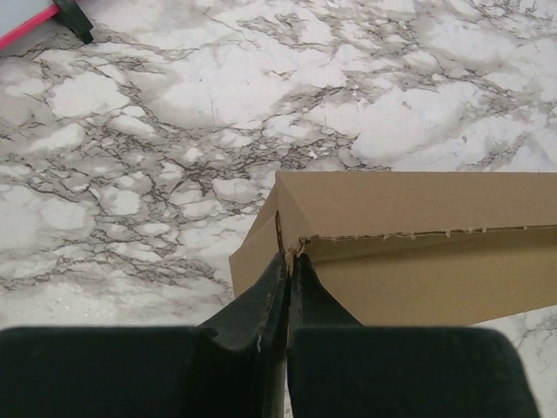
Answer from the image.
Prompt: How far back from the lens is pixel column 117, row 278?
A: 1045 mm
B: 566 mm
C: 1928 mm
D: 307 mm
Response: D

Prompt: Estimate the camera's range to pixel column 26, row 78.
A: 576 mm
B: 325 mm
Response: B

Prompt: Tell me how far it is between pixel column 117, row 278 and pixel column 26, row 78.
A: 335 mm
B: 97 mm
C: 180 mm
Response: C

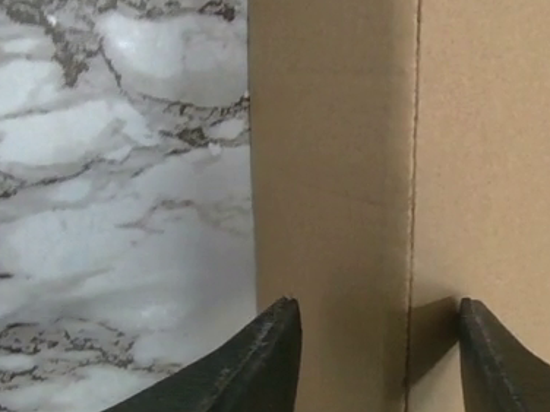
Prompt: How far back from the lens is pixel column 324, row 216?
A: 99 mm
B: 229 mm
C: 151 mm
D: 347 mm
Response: C

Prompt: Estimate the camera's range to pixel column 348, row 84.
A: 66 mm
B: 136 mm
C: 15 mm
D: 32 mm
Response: B

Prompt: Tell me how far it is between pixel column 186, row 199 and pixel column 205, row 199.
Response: 5 mm

